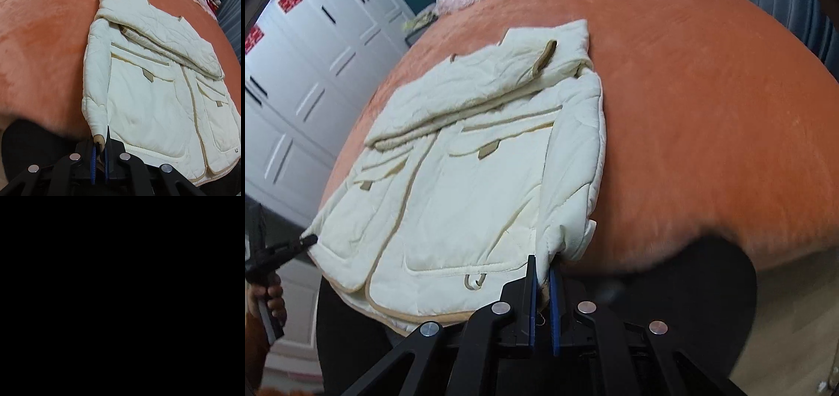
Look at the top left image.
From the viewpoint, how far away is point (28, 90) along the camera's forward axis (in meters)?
0.170

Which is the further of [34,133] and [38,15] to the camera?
[38,15]

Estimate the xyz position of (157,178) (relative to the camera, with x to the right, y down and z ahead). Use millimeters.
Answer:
(23, 46, 66)

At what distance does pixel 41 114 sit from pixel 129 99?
0.427 feet

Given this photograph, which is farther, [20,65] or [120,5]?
[120,5]

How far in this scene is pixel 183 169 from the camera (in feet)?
0.629

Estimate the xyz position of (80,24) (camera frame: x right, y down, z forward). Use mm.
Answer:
(-87, -169, 264)

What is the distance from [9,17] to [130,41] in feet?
0.961

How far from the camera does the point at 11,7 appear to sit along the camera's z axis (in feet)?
0.659

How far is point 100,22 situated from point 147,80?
0.487 feet

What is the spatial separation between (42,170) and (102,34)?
0.229 m

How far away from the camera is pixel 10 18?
19.1cm

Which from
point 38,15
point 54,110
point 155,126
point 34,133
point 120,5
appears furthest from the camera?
point 120,5

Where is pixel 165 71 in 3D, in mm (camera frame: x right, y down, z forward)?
(98, -56, 275)

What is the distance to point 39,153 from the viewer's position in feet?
0.477

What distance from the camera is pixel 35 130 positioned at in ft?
0.518

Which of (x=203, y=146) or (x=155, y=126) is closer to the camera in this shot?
(x=155, y=126)

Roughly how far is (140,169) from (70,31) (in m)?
0.276

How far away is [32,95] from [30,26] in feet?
0.537

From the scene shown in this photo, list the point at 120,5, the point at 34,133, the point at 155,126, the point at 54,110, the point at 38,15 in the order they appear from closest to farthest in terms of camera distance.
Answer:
the point at 34,133
the point at 54,110
the point at 155,126
the point at 38,15
the point at 120,5

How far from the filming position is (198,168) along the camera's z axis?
20.9cm

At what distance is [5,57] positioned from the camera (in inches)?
6.49

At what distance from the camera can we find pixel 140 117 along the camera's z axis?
0.628ft
